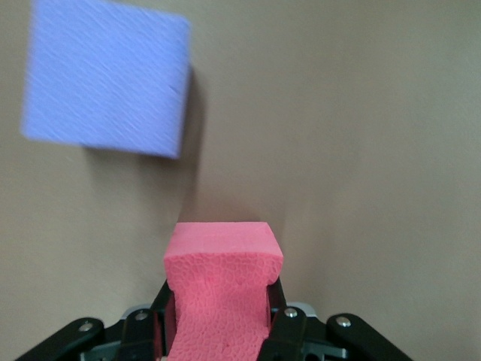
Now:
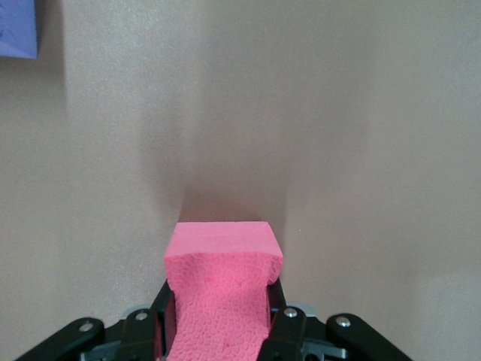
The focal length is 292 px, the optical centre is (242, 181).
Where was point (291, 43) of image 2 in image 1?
[393, 155]
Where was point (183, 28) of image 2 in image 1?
[305, 139]
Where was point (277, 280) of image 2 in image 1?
on the gripper
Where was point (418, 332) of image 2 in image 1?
out of view
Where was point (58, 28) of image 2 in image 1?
[205, 134]
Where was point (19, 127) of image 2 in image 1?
[156, 217]
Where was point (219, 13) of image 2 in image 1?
[337, 128]
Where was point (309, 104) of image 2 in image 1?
[401, 207]
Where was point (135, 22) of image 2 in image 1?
[267, 132]
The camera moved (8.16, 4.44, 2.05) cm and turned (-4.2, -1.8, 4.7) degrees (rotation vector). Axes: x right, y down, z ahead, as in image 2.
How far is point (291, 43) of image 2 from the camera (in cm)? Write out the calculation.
In image 1: (393, 155)
Lens distortion: small
Without the rotation = (393, 155) rotated by (4.2, 1.8, -4.7) degrees = (403, 120)
Disparity in x = 403 − 291 = 112 px
Pixels from centre = 403 − 242 = 161 px
Depth = (focal length × move right − pixels from centre × move ahead) / disparity = (292 × 8.16 − 161 × 2.05) / 112 = (2382.72 − 330.05) / 112 = 2052.67 / 112 = 18.3 cm
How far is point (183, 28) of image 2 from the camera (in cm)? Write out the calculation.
In image 1: (305, 139)
Lens distortion: small
Without the rotation = (305, 139) rotated by (4.2, 1.8, -4.7) degrees = (311, 111)
Disparity in x = 311 − 183 = 128 px
Pixels from centre = 311 − 242 = 69 px
Depth = (focal length × move right − pixels from centre × move ahead) / disparity = (292 × 8.16 − 69 × 2.05) / 128 = (2382.72 − 141.45) / 128 = 2241.27 / 128 = 17.5 cm
